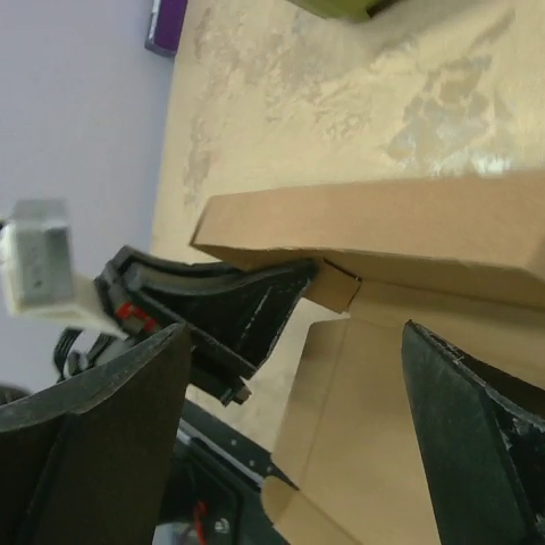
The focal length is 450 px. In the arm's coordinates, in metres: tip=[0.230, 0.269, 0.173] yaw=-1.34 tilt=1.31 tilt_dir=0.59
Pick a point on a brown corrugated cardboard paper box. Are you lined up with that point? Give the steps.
Brown corrugated cardboard paper box: pixel (527, 312)
Where the gripper would land, going straight down: (510, 354)
Gap right in the picture ≈ 0.011 m
Gap up in the picture ≈ 0.020 m
Picture right, in the arm's axes = (cos(yaw), sin(yaw)) = (cos(-1.34), sin(-1.34)) = (0.229, -0.973)
Picture up, in the arm's axes = (-sin(yaw), cos(yaw)) = (0.973, 0.229)
Move = gap right × picture right + gap up × picture up = 0.011 × (0.229, -0.973) + 0.020 × (0.973, 0.229) = (0.022, -0.006) m
New position = tip + move = (0.230, 0.269) + (0.022, -0.006) = (0.252, 0.263) m
Length of the move = √(0.022² + (-0.006)²) = 0.023 m
Lined up (within 0.02 m)? 0.023 ≥ 0.02, so no
